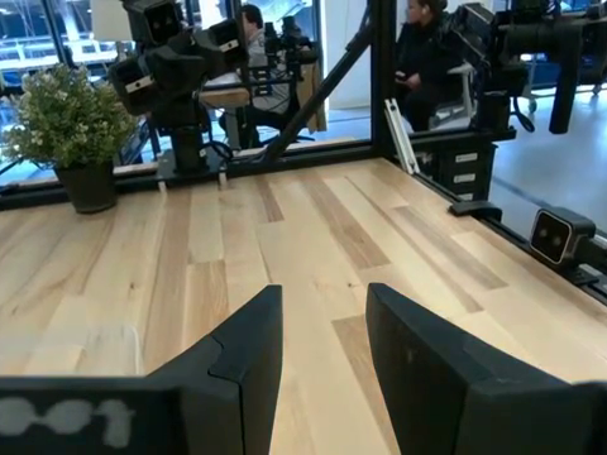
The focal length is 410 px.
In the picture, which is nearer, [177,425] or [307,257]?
[177,425]

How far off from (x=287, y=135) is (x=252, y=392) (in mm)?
730

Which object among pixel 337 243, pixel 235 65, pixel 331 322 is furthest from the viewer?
pixel 235 65

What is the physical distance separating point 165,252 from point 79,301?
0.117 metres

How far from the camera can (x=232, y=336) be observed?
7.3 centimetres

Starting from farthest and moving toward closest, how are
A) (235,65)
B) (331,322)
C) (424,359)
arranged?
(235,65) > (331,322) > (424,359)

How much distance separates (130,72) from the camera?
49.5cm

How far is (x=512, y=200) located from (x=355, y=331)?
296.9 cm

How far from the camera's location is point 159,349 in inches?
13.60

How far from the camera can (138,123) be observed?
628 mm

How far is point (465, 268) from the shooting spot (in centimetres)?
42.7

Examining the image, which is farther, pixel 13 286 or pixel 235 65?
pixel 235 65

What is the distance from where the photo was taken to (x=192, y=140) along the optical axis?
2.322ft

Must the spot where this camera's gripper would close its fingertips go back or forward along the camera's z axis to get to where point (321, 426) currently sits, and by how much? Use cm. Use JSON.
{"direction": "forward", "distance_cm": 15.9}

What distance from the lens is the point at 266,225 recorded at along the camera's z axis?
55.8cm

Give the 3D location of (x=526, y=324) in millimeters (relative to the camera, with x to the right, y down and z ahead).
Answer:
(185, 80, 343)

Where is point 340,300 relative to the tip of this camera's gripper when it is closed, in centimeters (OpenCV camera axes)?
(2.9, 4.9, 28.2)

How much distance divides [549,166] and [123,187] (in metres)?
3.658

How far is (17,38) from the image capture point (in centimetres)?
364.5

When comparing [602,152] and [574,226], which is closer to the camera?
[574,226]

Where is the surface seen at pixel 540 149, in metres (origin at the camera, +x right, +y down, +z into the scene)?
(2.193, -0.719, 3.842)

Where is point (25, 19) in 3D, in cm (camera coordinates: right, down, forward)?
(-250.3, -187.6, 359.7)

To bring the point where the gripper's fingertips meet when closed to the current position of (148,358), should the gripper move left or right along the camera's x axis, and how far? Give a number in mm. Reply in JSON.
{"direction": "left", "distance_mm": 137}

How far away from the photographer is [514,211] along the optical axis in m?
2.793

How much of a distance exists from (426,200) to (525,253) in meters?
0.177

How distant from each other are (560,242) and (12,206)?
814 mm

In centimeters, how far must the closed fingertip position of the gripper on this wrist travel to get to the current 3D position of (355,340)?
24.6
